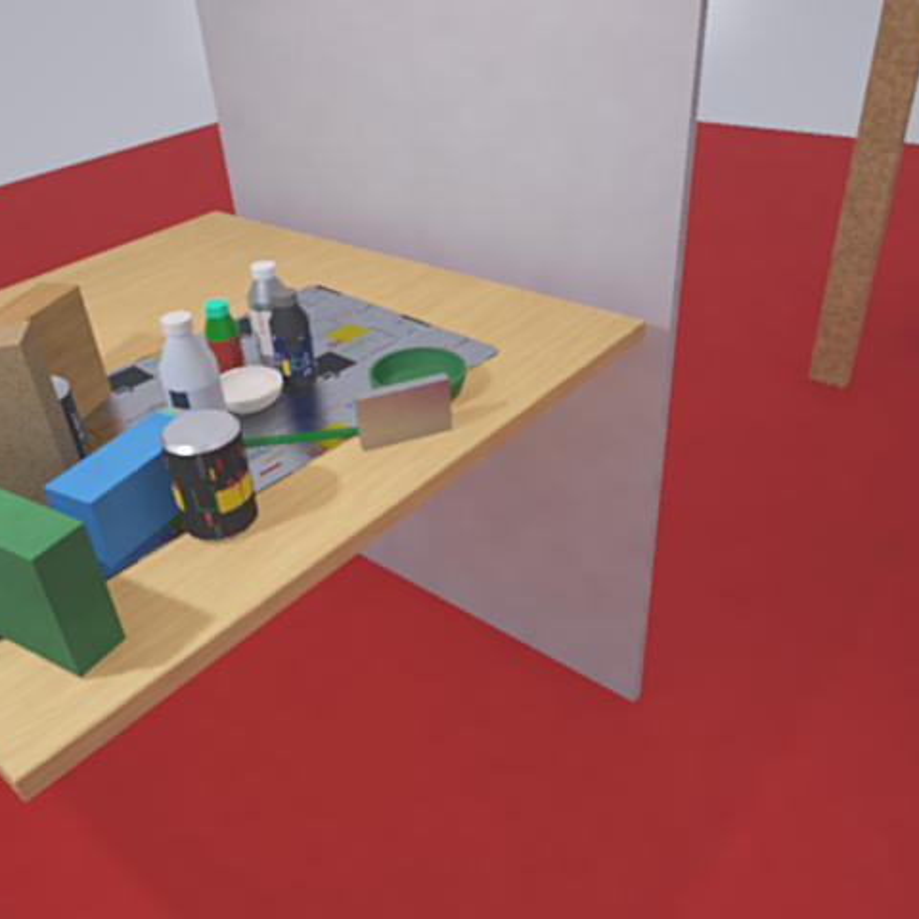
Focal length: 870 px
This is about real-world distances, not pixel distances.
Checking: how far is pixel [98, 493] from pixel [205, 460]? 0.10 metres
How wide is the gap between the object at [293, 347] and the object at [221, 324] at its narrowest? 0.04 metres
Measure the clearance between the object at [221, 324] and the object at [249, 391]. 0.01 metres
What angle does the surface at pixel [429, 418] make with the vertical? 0 degrees
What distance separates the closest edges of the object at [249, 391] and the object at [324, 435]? 0.05 metres
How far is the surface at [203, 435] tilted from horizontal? 1 degree
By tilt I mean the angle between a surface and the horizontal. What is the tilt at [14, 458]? 90 degrees
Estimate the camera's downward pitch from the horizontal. 34 degrees
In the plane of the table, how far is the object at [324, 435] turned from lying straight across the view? 7 degrees
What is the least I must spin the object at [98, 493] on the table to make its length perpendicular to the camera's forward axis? 63 degrees
